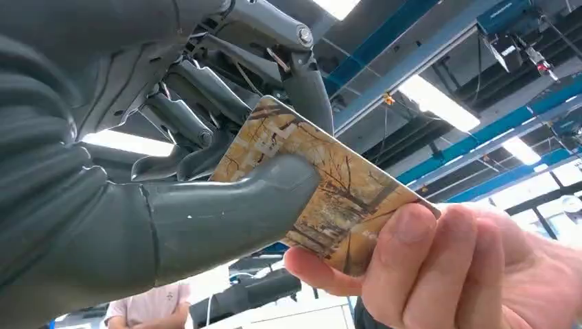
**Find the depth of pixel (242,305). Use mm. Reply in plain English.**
Looking through the camera, pixel (242,305) is about 430 mm away.

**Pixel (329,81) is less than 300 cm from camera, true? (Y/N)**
Y

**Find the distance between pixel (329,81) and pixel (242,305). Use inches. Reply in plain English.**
The distance separating pixel (329,81) and pixel (242,305) is roughly 91.6 in.

